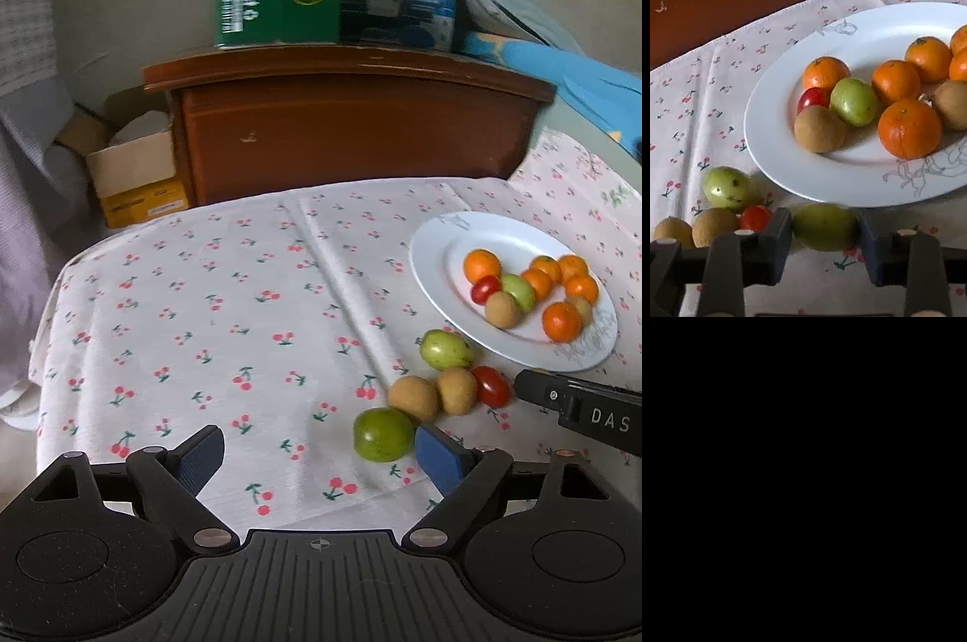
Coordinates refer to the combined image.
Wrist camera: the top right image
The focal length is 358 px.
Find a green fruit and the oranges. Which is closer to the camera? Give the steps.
Green fruit: pixel (826, 226), depth ≈ 13.4 cm
Oranges: pixel (910, 128), depth ≈ 17.4 cm
Compare the depths: 13.4 < 17.4
Closer to the camera: green fruit
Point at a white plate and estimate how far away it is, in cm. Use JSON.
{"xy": [781, 156], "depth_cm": 21.1}
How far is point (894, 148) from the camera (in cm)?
17.9
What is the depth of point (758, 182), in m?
0.218
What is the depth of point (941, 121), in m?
0.183
